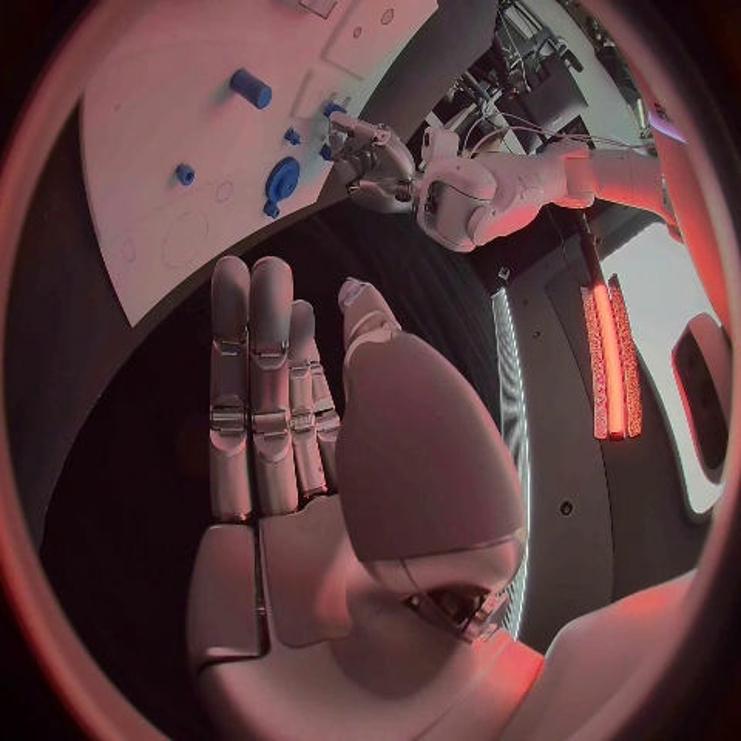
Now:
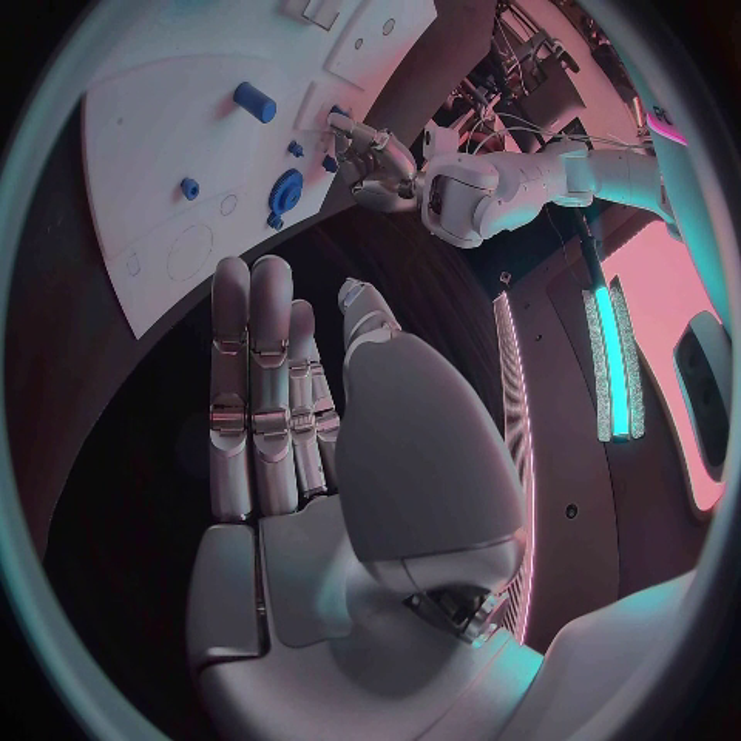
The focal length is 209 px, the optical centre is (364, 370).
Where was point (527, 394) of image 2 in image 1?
[524, 391]
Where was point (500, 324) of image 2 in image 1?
[499, 321]
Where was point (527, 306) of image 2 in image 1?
[525, 303]
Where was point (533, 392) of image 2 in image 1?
[530, 389]
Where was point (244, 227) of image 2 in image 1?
[240, 215]
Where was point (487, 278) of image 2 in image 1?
[485, 273]
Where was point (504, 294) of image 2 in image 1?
[502, 289]
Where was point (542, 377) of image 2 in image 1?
[539, 374]
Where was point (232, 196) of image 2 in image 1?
[228, 183]
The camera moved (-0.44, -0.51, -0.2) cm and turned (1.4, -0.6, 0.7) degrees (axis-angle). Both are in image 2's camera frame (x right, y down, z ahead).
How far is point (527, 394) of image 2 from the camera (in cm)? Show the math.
Same point in image 1: (524, 391)
Lens distortion: too large to triangulate
Estimated depth ~ 149.3 cm
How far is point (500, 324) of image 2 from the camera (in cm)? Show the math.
Same point in image 1: (499, 321)
Lens distortion: too large to triangulate
Estimated depth ~ 232.1 cm
